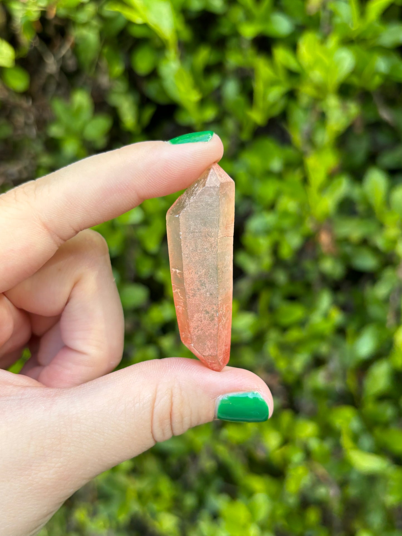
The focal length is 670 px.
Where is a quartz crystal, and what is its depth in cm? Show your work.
Pixel: (203, 265)
Endpoints: (203, 173), (206, 365)
Size in pixels = sqrt((206 - 203)^2 + (365 - 173)^2) = 192 px
Physical size: about 5.2 cm
Depth = focal length * physical size / size in pixels = 670 * 5.2 / 192 = 18.1 cm
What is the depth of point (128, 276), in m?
0.236
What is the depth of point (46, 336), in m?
0.225
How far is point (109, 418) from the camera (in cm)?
16.9
